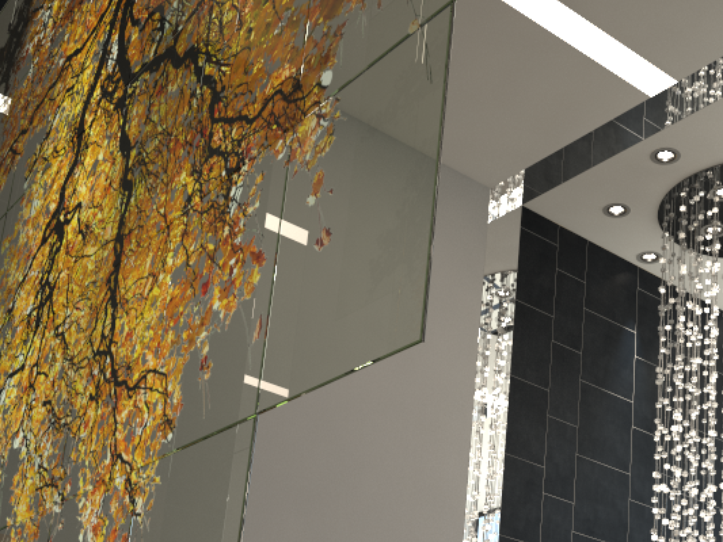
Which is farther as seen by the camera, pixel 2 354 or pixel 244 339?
pixel 2 354

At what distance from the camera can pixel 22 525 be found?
2799 mm

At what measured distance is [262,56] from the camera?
2.48m

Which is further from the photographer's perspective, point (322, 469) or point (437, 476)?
point (437, 476)

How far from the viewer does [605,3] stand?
6621 mm

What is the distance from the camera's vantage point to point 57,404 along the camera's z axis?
2.86 m

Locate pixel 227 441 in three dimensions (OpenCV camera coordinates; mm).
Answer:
(-236, 296, 2039)

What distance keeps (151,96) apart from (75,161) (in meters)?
0.49

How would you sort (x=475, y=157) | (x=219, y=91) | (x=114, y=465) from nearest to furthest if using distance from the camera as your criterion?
(x=114, y=465) → (x=219, y=91) → (x=475, y=157)

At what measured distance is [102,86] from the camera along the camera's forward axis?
3373 millimetres

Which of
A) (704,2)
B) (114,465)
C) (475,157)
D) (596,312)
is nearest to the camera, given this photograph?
(114,465)

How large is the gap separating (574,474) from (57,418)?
18.6 feet

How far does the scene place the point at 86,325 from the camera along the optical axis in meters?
2.87

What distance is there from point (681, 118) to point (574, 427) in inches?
84.2

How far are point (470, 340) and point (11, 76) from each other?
4055 mm

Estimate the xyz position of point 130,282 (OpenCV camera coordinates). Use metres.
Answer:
(-0.52, 0.03, 2.70)

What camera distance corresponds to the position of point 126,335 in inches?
103

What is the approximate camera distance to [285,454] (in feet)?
21.7

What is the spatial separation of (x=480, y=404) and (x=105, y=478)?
5.36 m

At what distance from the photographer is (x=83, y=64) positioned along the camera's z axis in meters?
3.61

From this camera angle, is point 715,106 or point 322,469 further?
point 715,106

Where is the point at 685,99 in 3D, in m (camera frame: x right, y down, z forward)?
(1.92, -0.98, 7.25)

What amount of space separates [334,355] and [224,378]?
369mm
